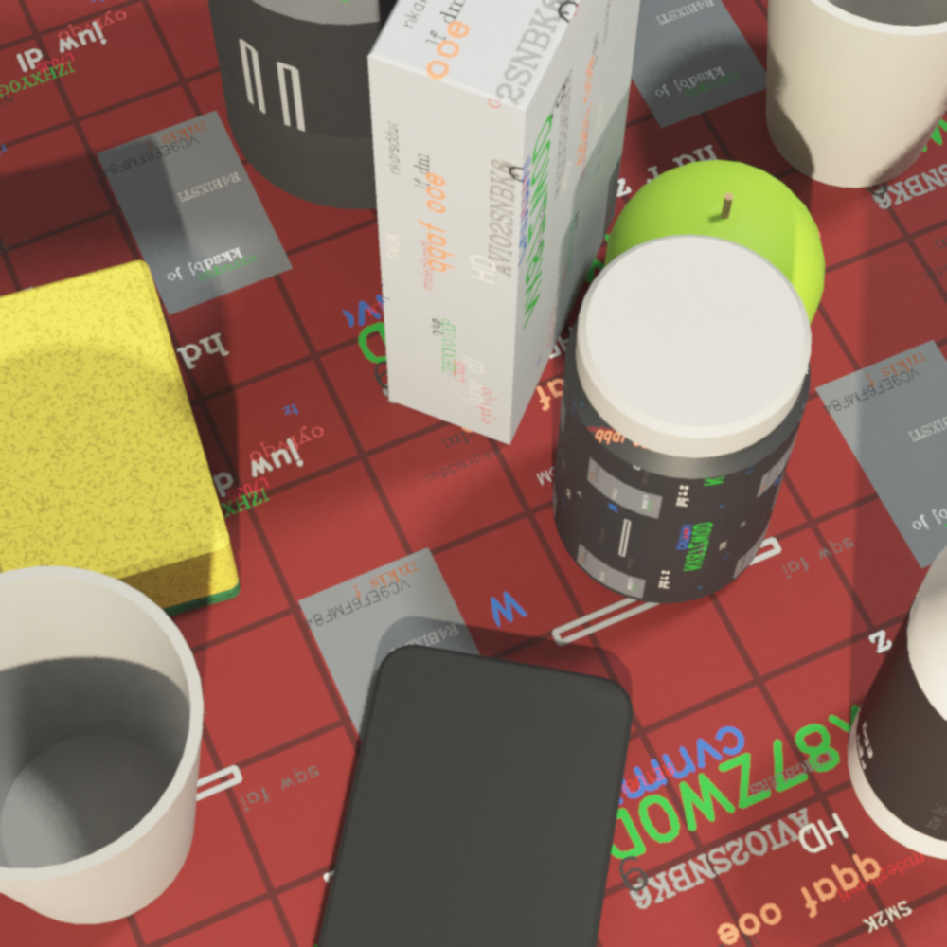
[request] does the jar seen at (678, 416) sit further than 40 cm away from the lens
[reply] Yes
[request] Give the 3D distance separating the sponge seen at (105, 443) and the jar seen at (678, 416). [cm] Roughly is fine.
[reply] Around 17 cm
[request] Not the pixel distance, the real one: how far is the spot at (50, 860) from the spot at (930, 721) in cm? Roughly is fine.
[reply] Around 24 cm
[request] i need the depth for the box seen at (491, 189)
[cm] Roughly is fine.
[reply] Around 53 cm
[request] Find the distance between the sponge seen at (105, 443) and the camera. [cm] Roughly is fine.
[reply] Around 61 cm
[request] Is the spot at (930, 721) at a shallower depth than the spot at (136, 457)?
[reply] Yes
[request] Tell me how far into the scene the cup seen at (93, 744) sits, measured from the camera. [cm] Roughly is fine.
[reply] Around 60 cm
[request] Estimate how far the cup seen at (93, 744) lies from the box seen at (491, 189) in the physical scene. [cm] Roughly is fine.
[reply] Around 20 cm
